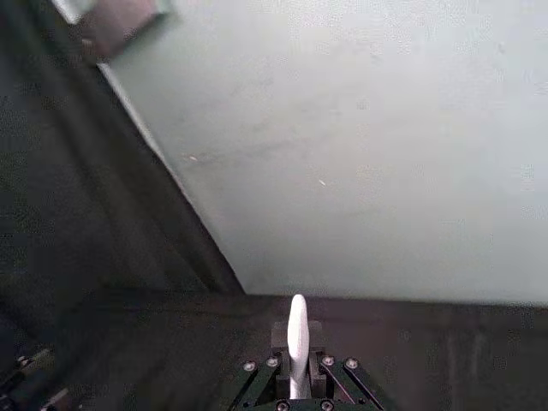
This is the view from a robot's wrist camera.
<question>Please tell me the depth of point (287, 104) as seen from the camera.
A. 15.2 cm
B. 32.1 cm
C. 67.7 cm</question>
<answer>C.</answer>
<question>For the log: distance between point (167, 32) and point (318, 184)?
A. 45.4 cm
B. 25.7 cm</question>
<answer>A.</answer>
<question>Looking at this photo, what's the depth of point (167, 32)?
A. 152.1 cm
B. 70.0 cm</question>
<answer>B.</answer>
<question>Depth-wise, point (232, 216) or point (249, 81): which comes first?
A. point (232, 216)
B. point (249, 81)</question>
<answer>B.</answer>
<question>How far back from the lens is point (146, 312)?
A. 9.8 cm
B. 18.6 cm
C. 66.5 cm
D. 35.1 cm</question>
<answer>C.</answer>
